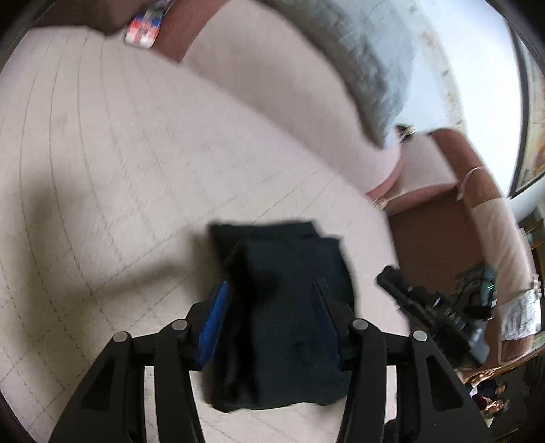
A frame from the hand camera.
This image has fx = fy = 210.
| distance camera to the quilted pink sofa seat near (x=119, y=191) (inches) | 6 |
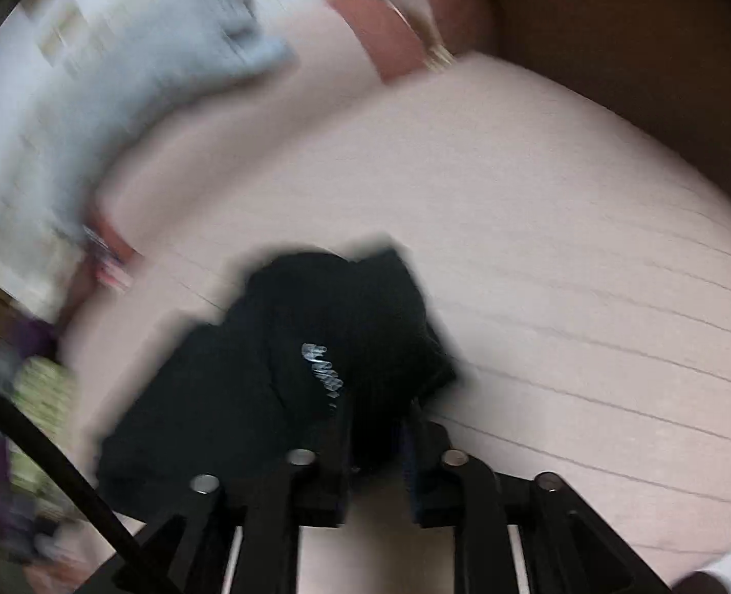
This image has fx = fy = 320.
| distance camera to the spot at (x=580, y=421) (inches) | 5 |
